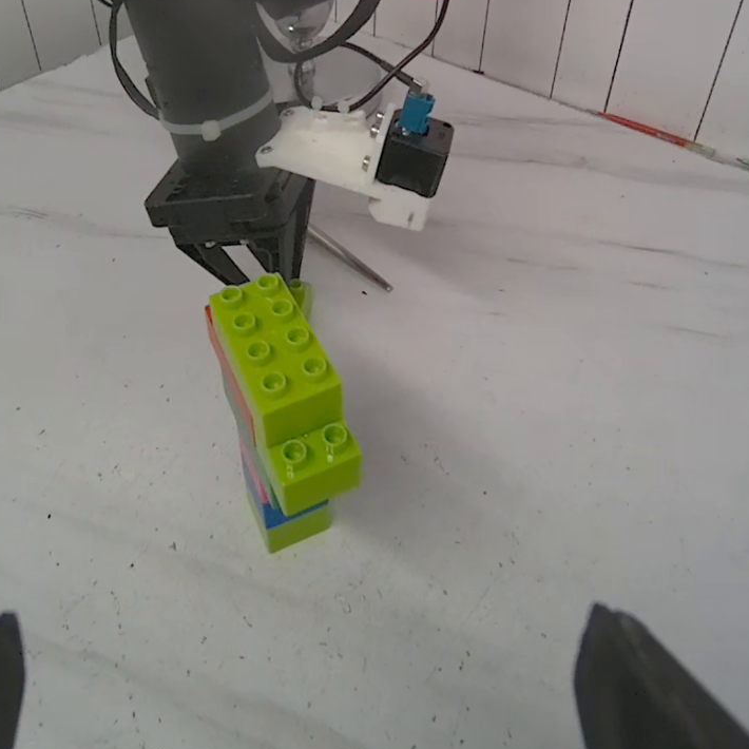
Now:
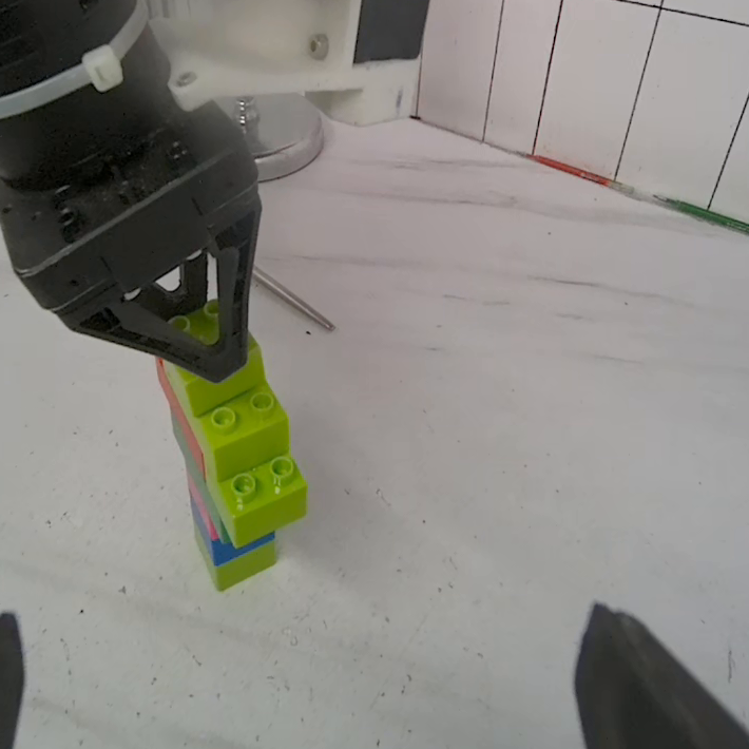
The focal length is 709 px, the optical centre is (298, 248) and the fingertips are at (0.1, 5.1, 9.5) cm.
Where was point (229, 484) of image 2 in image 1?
[279, 451]
